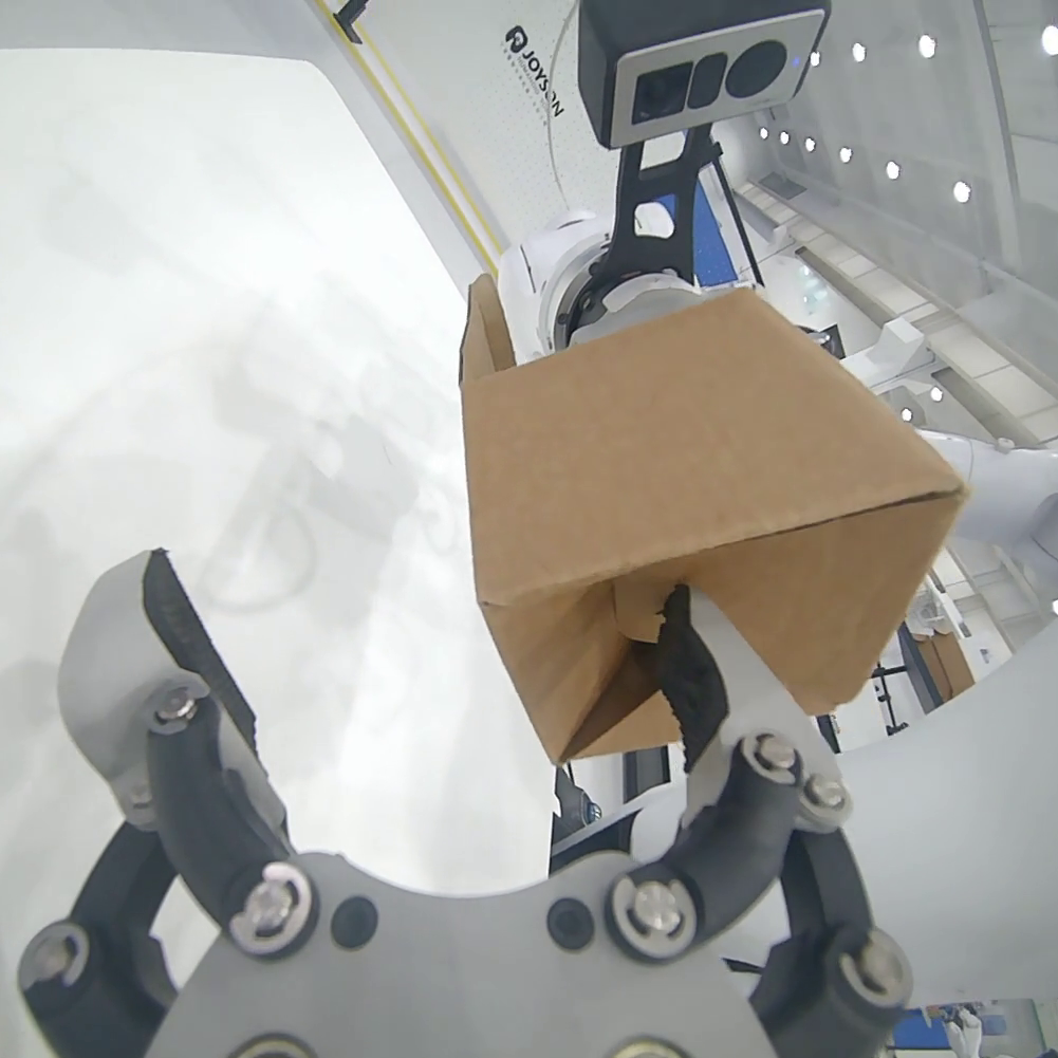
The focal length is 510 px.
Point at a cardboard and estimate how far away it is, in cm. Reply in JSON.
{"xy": [703, 447], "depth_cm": 9.0}
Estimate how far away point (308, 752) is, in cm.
24.9
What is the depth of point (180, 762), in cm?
6.6
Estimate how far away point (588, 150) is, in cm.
229.2
